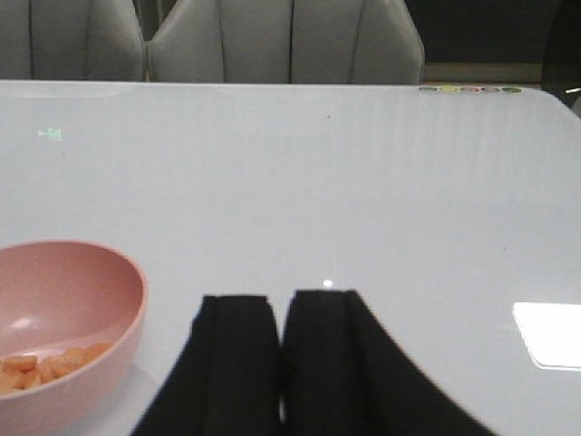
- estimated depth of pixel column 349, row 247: 0.471 metres.
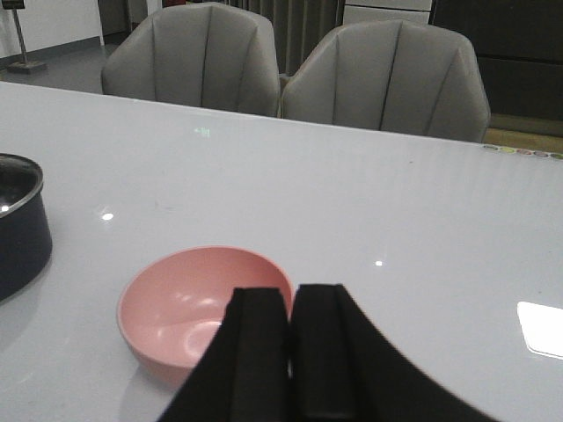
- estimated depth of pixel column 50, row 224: 0.511 metres.
